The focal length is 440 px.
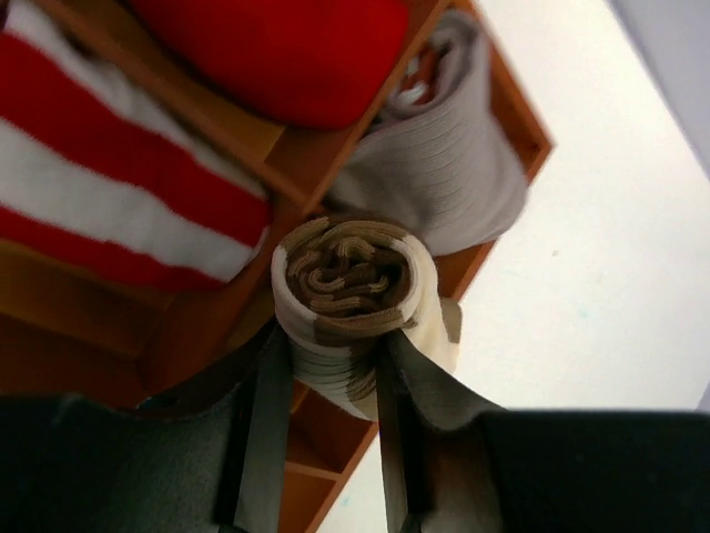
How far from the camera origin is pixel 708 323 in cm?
57.8

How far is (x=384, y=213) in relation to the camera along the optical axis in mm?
163

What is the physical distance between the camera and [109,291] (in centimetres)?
15.3

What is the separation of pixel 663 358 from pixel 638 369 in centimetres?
7.0

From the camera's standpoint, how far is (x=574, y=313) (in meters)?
0.35

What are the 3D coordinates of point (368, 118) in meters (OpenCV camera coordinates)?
(0.005, -0.048, 0.138)

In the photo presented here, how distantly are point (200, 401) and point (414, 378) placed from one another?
1.68 inches

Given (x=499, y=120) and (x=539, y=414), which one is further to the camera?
(x=499, y=120)

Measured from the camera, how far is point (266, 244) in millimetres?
139

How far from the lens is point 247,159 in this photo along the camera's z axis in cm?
12.0

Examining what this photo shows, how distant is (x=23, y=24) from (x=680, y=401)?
807 mm

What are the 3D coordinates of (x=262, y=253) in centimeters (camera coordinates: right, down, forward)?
(-2.9, -0.5, 13.9)

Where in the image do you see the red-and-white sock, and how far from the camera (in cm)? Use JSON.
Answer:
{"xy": [100, 190], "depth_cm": 10.6}

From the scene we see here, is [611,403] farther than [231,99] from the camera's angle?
Yes

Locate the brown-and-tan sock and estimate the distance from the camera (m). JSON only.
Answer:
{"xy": [344, 273], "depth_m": 0.128}

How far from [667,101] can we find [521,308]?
0.640 ft

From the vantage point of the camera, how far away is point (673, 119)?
0.34 m

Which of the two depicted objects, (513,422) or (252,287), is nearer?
(513,422)

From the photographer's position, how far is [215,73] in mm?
125
